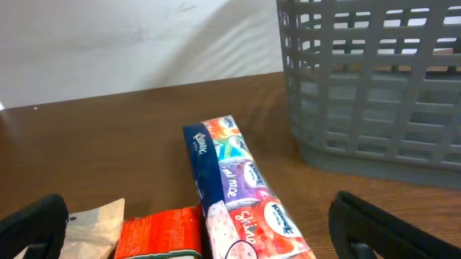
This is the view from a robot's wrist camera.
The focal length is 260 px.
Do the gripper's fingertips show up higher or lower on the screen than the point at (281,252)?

Higher

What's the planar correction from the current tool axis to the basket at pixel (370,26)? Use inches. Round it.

Right: 5 inches; up: 2 inches

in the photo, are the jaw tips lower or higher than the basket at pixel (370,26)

Lower

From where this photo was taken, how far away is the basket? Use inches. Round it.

Around 8 inches

